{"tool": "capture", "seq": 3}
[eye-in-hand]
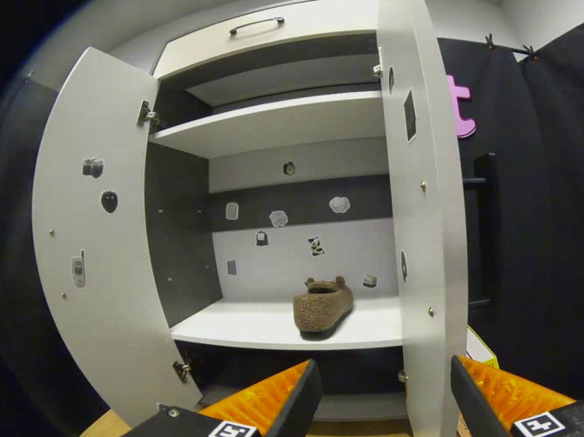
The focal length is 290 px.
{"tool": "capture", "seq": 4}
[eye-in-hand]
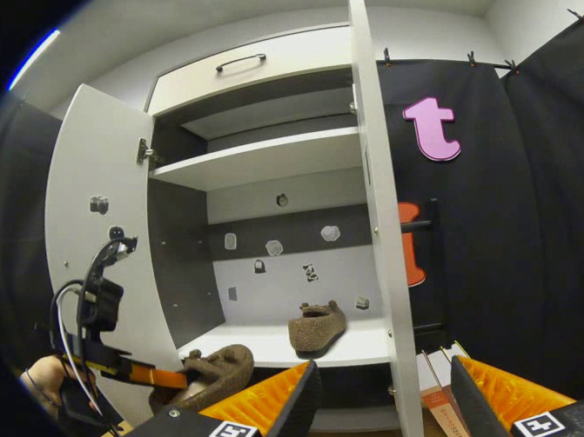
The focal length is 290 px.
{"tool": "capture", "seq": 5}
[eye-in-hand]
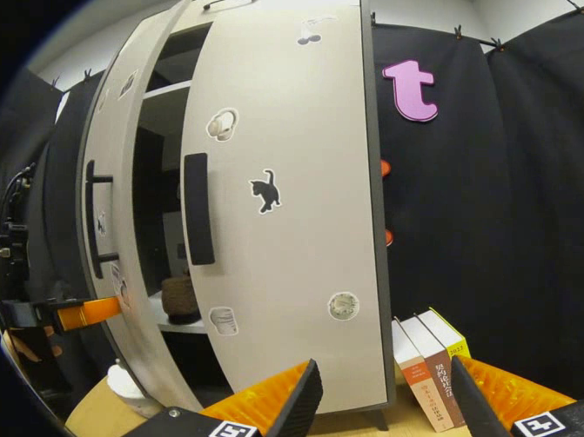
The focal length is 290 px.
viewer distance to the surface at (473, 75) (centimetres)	83
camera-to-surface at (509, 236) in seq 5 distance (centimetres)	77
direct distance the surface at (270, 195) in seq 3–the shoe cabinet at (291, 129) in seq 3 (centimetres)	23
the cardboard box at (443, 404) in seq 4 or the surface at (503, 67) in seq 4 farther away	surface at (503, 67) in seq 4
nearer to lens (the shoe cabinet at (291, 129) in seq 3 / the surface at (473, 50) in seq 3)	shoe cabinet at (291, 129) in seq 3
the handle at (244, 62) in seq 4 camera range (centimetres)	54
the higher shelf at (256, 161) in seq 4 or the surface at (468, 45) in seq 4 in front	higher shelf at (256, 161) in seq 4
